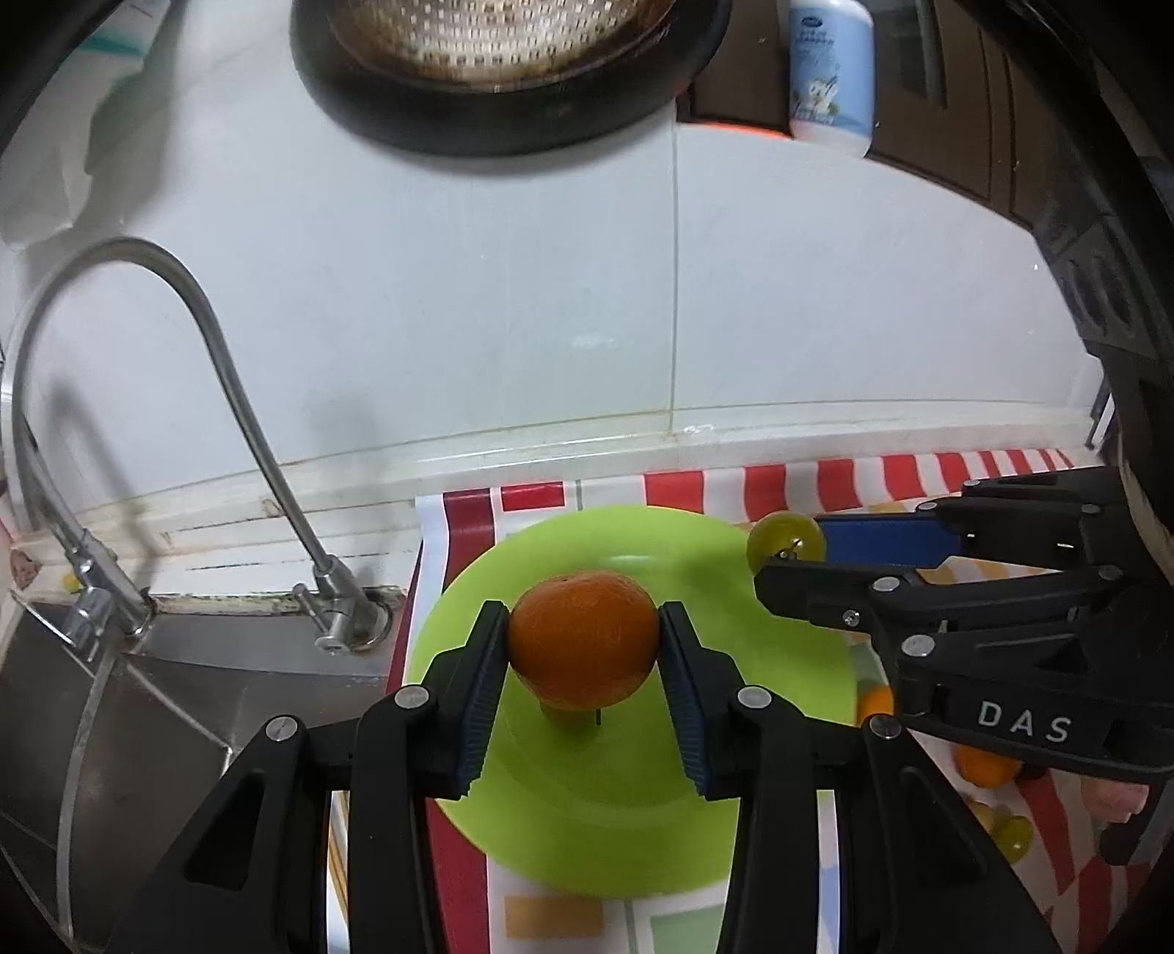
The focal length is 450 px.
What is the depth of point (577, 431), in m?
0.29
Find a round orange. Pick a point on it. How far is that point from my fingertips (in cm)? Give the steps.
Where the fingertips would meet: at (581, 615), depth ≈ 13.1 cm
Round orange: at (583, 641), depth ≈ 9.6 cm
Ahead = object depth - fingertip depth = 9.6 - 13.1 = -3.5 cm
Right of the fingertips ≈ 0.1 cm
Down from the fingertips ≈ -0.3 cm
Distance = sqrt(ahead^2 + right^2 + down^2) = sqrt((-3.5)^2 + 0.1^2 + (-0.3)^2) = 3.5 cm
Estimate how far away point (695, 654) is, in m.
0.09
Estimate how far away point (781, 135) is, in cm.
18.5
